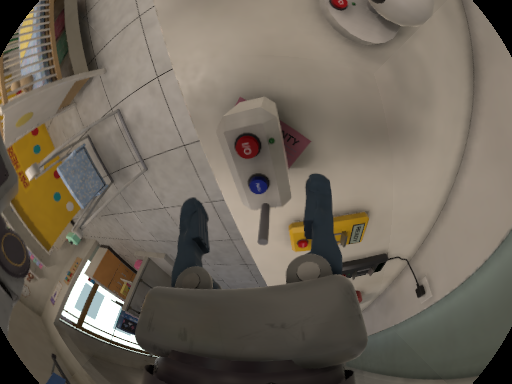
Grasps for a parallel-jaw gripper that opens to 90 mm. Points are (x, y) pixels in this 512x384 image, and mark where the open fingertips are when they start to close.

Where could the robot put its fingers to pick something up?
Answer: [[221, 164], [294, 151]]

